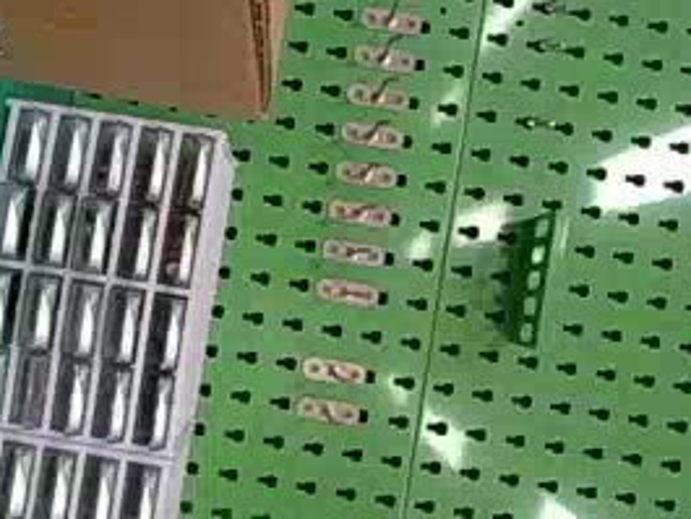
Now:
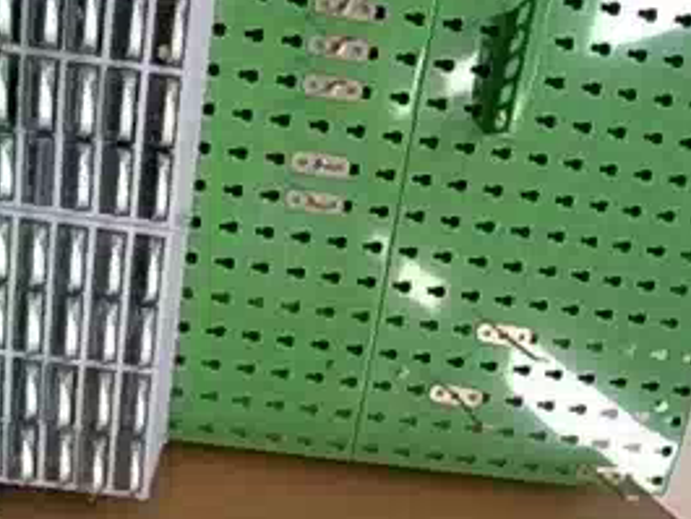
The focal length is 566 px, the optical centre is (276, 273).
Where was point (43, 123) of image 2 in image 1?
[39, 343]
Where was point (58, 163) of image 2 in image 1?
[52, 381]
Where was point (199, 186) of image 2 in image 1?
[204, 391]
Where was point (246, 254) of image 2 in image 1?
[252, 465]
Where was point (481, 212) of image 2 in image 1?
[509, 424]
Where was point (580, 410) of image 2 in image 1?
out of view
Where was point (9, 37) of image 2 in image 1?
[13, 256]
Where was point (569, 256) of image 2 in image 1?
[611, 476]
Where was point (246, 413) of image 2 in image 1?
out of view
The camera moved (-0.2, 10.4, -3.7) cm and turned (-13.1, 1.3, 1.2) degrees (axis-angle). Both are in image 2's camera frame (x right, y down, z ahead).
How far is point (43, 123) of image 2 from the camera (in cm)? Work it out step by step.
In image 1: (39, 343)
Lens distortion: small
Corrected for the turn = (39, 343) rotated by (13.1, -1.3, -1.2) degrees = (25, 218)
Disparity in y = 218 - 123 = 95 px
Pixels from centre = 218 - 273 = -55 px
Depth = (focal length * move down - pixels from centre * move ahead) / disparity = (566 * 10.4 - (-55) * (-3.7)) / 95 = (5886.4 - 203.5) / 95 = 5682.9 / 95 = 59.8 cm
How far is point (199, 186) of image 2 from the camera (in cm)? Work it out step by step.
In image 1: (204, 391)
Lens distortion: small
Corrected for the turn = (204, 391) rotated by (13.1, -1.3, -1.2) degrees = (194, 262)
Disparity in y = 262 - 186 = 76 px
Pixels from centre = 262 - 273 = -11 px
Depth = (focal length * move down - pixels from centre * move ahead) / disparity = (566 * 10.4 - (-11) * (-3.7)) / 76 = (5886.4 - 40.7) / 76 = 5845.7 / 76 = 76.9 cm
